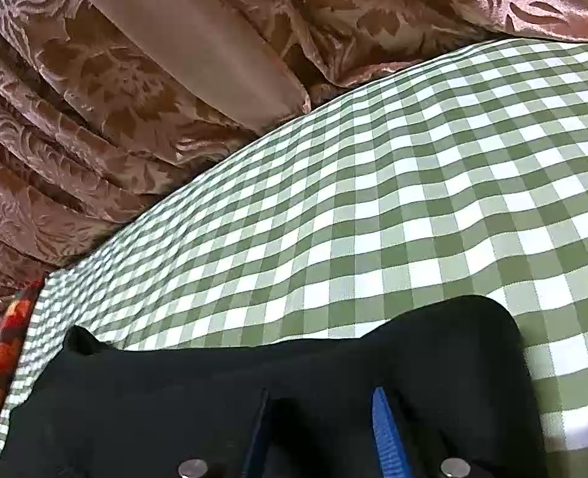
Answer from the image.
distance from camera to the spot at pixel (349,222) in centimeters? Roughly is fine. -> 22 centimetres, roughly.
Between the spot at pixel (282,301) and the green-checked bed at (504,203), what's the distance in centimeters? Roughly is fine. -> ~13 centimetres
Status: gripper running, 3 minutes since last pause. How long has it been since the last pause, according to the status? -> It has been 3 minutes since the last pause.
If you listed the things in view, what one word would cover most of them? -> Fabrics
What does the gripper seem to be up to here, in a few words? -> Handling something black
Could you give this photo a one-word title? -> Gingham
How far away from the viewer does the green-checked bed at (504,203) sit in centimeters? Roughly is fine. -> About 17 centimetres.
